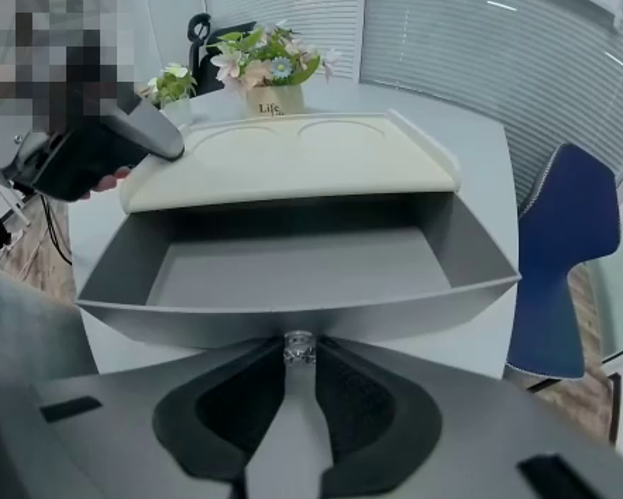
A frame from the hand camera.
How far is the empty drawer @ 295,264 from the surface at 465,158 in centimeters? Leave out the unit.
36.3
The empty drawer @ 295,264 and the surface at 190,185: which one is nearer to the camera?
surface at 190,185
what is distance of the surface at 351,267 to the camera
Measure in centimeters. Leave out the unit.
16.3
Which of these is closer to the viewer: the surface at 212,54 or the surface at 465,158?
surface at 465,158
The surface at 369,165 — depth in centimeters? Leave out the unit.
14.0
how far is the surface at 369,165 from the surface at 351,267 in real life
Measure in centimeters. Leave out the unit.
7.6
camera to the surface at 410,278 distance pls
Measure in centimeters. Leave out the unit.
15.5
How far into the scene is the surface at 312,284, counting from the camera in centimeters? Leave out the unit.
15.4
